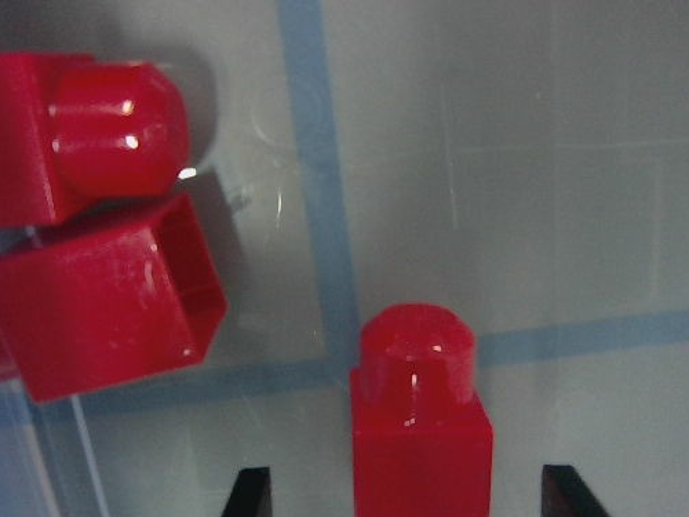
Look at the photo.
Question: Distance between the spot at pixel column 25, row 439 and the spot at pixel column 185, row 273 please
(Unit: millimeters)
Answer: Estimated: 74 millimeters.

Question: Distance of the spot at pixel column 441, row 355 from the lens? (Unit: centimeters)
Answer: About 14.4 centimeters from the camera.

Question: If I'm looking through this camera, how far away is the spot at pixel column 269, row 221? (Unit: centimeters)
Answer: The camera is 16.3 centimeters from the spot at pixel column 269, row 221.

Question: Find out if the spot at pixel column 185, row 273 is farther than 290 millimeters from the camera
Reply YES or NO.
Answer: NO

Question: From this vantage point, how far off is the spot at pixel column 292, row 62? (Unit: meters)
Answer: The depth is 0.153 meters.

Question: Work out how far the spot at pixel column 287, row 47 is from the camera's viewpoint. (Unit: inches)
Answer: Looks like 6.0 inches.

